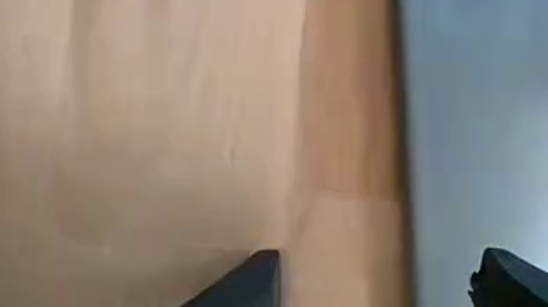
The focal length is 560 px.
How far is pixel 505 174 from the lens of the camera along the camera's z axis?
0.14 metres

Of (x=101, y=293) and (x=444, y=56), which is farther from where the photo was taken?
(x=444, y=56)

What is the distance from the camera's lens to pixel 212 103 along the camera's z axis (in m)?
0.11

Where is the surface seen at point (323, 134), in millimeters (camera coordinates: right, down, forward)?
(11, -4, 116)

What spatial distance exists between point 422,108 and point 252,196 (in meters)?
0.05

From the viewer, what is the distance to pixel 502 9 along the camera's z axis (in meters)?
0.14

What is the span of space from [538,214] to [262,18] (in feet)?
0.29

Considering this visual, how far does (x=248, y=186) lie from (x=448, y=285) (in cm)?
5.5

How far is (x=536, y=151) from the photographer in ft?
0.47

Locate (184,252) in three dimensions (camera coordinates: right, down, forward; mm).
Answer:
(-16, 18, 104)

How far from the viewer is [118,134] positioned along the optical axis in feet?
0.33

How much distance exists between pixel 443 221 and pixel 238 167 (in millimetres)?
51

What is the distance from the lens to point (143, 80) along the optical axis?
0.10m

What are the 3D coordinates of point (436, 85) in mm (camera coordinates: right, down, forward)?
(38, -16, 130)

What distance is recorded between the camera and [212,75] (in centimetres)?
10.8

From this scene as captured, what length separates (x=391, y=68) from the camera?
0.411 ft

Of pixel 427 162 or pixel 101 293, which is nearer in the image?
pixel 101 293

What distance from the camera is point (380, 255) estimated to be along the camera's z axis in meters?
0.12

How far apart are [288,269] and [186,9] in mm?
54

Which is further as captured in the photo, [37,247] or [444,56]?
[444,56]

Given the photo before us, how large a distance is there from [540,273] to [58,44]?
89 mm
